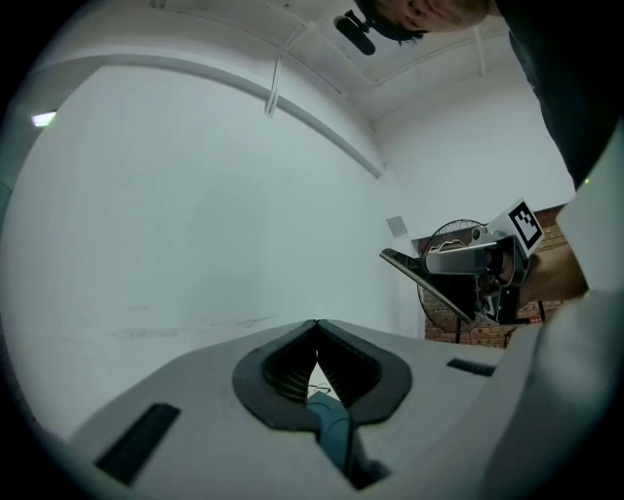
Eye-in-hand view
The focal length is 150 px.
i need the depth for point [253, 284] ~17.7 in
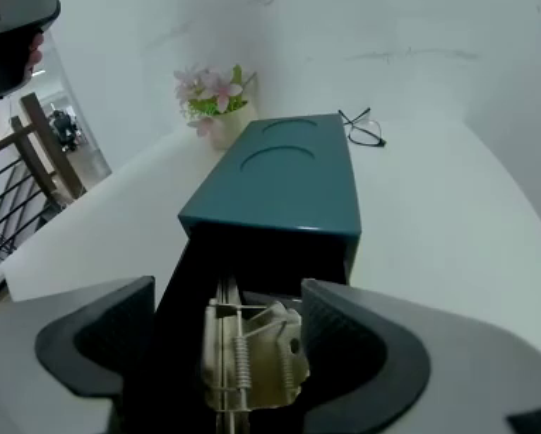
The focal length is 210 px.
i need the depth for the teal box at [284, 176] ~7.9 in
